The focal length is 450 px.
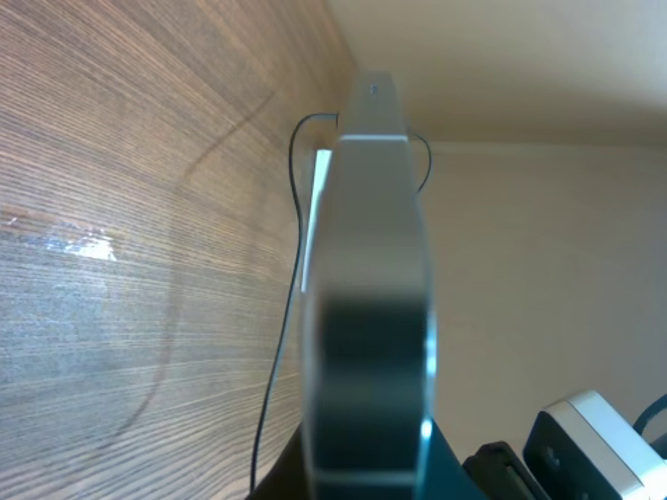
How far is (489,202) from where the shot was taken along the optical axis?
979mm

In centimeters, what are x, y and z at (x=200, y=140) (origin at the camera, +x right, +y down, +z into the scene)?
(-11.1, -9.2, 38.8)

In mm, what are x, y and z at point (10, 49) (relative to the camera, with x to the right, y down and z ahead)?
(-162, -101, 238)

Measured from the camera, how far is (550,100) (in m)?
0.796

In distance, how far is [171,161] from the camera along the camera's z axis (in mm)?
357

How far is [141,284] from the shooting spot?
33.7 cm

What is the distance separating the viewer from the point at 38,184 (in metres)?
0.257

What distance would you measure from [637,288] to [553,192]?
0.256 metres

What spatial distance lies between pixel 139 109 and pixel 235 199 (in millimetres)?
139

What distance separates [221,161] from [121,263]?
142 millimetres

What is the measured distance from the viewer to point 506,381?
0.906 metres

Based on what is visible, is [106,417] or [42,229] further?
[106,417]

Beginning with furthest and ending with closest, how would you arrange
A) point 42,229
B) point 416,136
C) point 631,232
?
point 416,136
point 631,232
point 42,229

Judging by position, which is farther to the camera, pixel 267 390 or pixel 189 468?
pixel 267 390

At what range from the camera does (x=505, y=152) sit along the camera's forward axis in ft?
3.237

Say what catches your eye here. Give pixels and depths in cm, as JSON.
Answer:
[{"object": "phone", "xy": [592, 447], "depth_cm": 15.2}]

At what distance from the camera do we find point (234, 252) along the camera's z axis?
0.452m

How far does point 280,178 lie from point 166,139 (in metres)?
0.197
